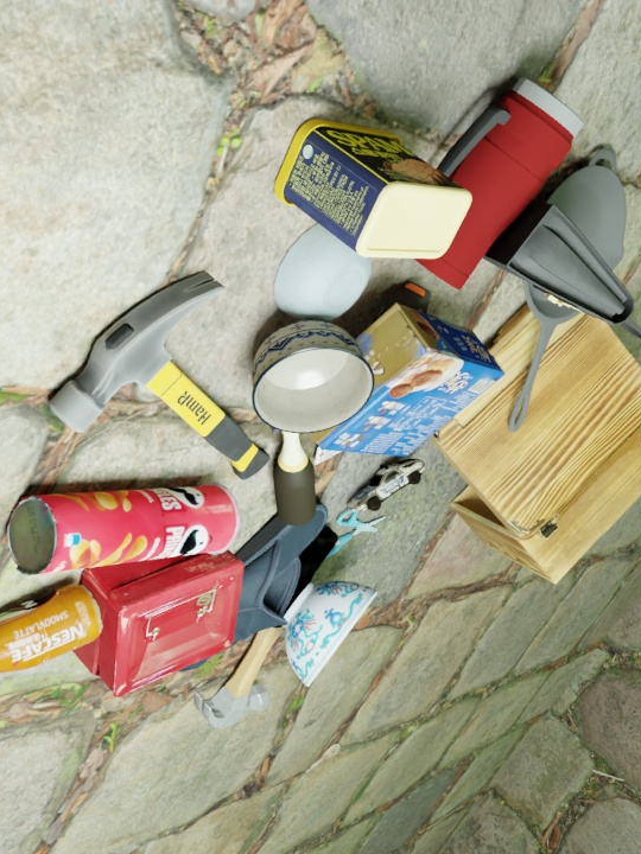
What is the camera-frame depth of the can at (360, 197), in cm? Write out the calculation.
Edges: (293, 135), (450, 247)
Real size across the view ≈ 16.3 cm
Size in the image = √((450 − 293)² + (247 − 135)²) = 193 px
Focal length ≈ 1090 px
Distance = focal length × real size / size in the image = 1090 × 16.3 / 193 = 92.1 cm
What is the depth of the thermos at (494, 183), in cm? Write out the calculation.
Edges: (554, 97), (419, 263)
Real size across the view ≈ 20.9 cm
Size in the image = √((554 − 419)² + (263 − 97)²) = 214 px
Distance = focal length × real size / size in the image = 1090 × 20.9 / 214 = 106.5 cm
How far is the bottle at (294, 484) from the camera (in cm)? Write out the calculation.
Edges: (293, 432), (296, 525)
Real size across the view ≈ 10.1 cm
Size in the image = √((296 − 293)² + (525 − 432)²) = 93 px
Distance = focal length × real size / size in the image = 1090 × 10.1 / 93 = 118.4 cm
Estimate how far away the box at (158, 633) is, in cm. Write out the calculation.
Edges: (80, 583), (242, 583)
Real size across the view ≈ 16.7 cm
Size in the image = 242 − 80 = 162 px
Distance = focal length × real size / size in the image = 1090 × 16.7 / 162 = 112.4 cm
